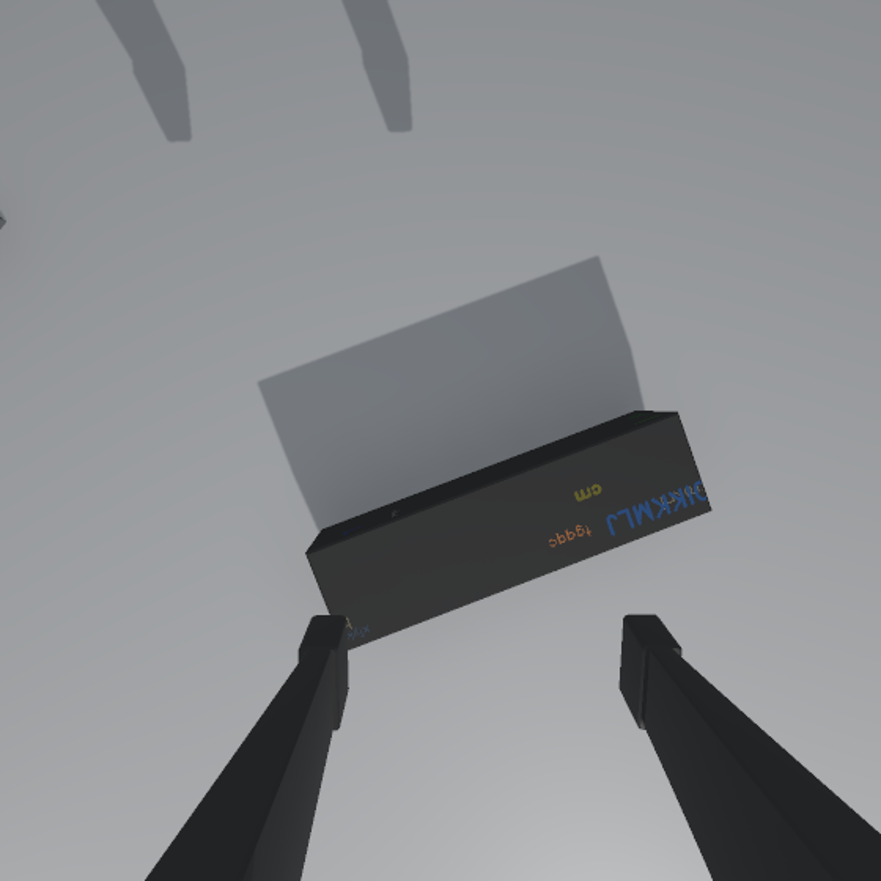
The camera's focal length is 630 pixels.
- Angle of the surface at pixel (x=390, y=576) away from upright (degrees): 90
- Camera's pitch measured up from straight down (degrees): 4
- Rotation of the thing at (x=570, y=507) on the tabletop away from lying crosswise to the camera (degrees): 21
